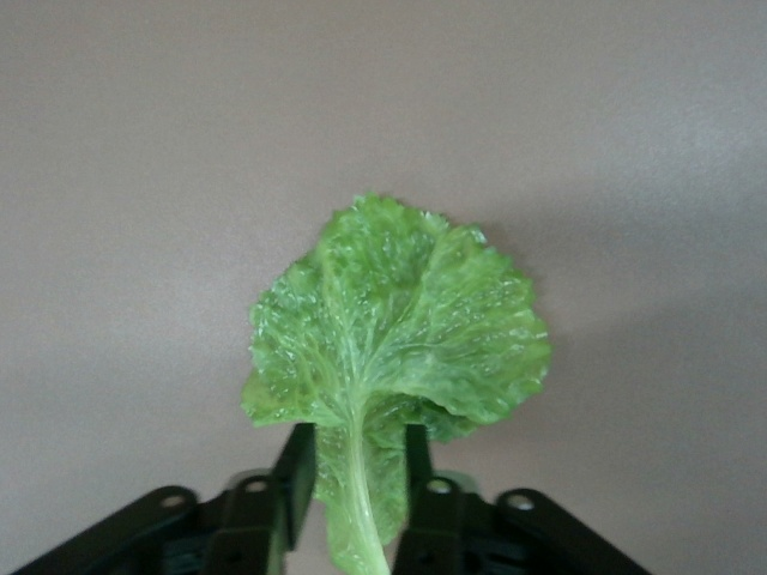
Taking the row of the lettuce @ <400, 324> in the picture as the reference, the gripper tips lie below it.
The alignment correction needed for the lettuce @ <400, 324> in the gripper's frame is 1.6 cm to the right and 4.6 cm up.
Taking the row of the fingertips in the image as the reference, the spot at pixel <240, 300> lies above it.
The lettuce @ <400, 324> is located 6.0 cm from the end effector's fingertips.
